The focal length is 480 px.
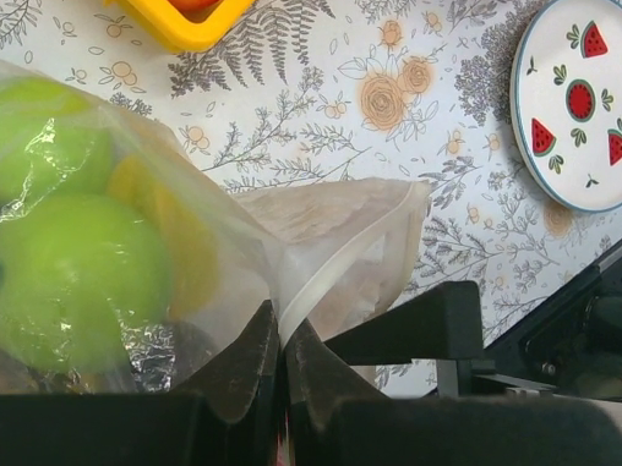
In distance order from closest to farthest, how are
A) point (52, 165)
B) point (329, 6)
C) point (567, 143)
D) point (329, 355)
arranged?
point (329, 355)
point (52, 165)
point (329, 6)
point (567, 143)

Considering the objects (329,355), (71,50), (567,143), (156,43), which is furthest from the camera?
(567,143)

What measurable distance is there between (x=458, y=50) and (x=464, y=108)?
0.160ft

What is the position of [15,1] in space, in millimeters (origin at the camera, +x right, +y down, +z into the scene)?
(-173, -136, 276)

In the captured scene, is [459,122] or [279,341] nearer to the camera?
[279,341]

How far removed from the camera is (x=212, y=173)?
1.071ft

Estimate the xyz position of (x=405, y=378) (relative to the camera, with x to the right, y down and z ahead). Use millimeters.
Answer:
(78, 121, 396)

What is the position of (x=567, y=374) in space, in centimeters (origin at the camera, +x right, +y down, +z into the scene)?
(25.1, 13.9, 47.3)

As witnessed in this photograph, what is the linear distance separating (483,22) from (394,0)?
0.305ft

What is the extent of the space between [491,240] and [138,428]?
1.448 feet

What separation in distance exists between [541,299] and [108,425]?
49.7 centimetres

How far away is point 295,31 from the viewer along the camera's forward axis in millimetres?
355

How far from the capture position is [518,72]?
42.2 centimetres

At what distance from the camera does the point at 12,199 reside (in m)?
0.201

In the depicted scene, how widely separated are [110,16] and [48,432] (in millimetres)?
326

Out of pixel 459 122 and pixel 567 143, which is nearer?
pixel 459 122

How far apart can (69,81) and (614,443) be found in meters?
0.324

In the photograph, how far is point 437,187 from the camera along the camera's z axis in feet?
1.349

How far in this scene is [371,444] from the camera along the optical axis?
0.103ft

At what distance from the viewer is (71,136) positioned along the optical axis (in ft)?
0.700

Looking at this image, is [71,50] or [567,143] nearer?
[71,50]

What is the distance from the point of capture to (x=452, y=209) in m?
0.418

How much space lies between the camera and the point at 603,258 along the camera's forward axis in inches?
19.93
